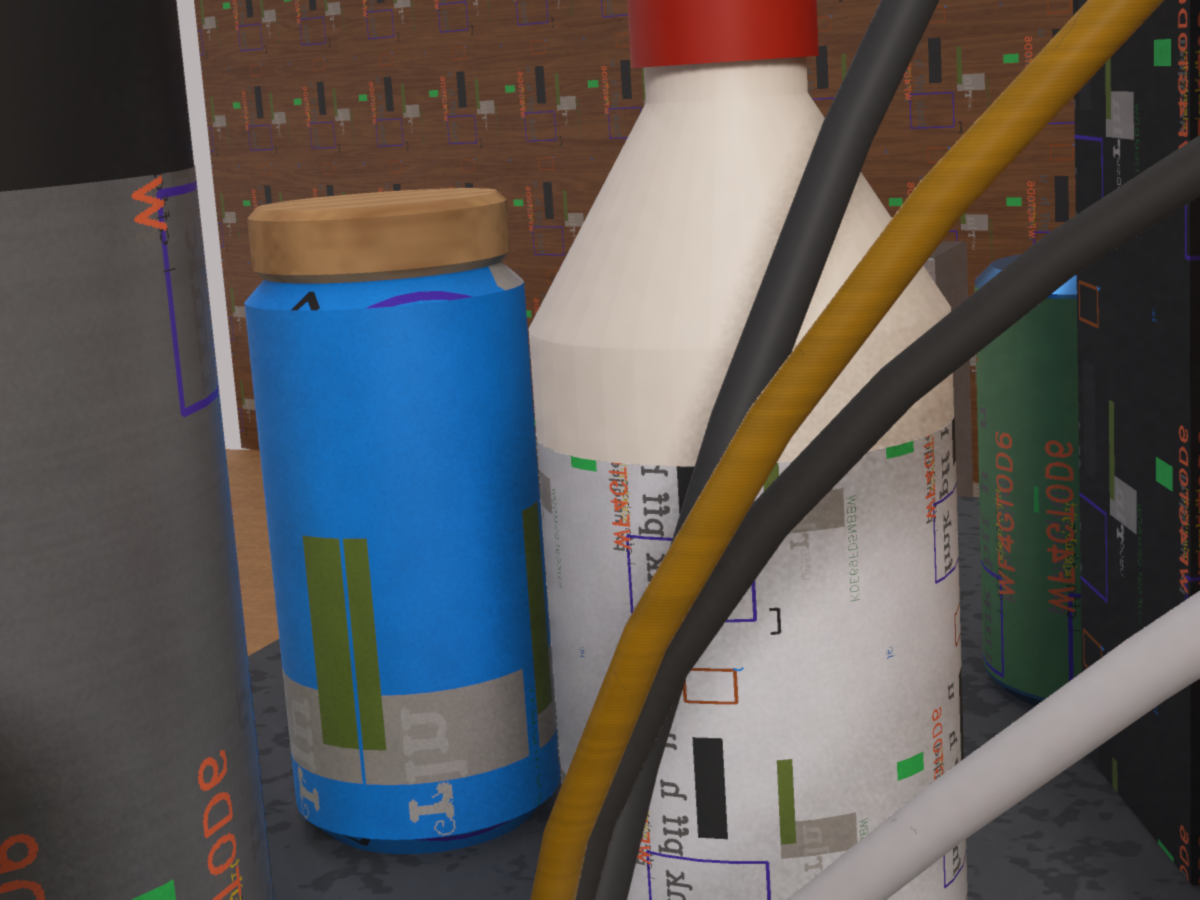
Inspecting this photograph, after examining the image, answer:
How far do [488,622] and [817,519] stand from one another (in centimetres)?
13.2

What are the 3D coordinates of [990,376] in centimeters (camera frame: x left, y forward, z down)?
(-9.7, 46.0, -1.8)

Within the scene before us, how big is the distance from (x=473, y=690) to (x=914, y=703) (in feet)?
0.42

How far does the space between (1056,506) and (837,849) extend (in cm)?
18.2

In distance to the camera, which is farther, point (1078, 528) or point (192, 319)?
point (1078, 528)

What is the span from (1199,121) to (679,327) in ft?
0.40

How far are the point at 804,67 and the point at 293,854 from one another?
0.21 metres

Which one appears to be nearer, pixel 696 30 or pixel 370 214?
pixel 696 30

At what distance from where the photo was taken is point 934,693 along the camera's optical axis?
0.966 ft

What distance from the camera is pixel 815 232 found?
235mm

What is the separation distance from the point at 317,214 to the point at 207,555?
14.0 centimetres

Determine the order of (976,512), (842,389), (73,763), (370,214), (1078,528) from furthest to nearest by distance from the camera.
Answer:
(976,512), (1078,528), (370,214), (842,389), (73,763)

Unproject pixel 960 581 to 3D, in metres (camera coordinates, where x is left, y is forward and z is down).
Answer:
(-0.114, 0.583, 0.041)

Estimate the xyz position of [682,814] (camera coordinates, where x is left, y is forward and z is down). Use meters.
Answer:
(-0.013, 0.288, 0.057)

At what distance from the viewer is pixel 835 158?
23.6cm

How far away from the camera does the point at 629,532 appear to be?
283mm

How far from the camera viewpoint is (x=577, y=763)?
0.618 ft

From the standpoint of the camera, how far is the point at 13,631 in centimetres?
22.4

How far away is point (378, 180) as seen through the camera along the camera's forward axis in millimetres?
5072

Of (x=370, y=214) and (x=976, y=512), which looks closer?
(x=370, y=214)

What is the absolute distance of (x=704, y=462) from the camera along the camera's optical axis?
23.4cm

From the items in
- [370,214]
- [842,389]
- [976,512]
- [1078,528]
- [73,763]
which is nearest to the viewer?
[73,763]

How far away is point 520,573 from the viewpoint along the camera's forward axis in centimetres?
40.0
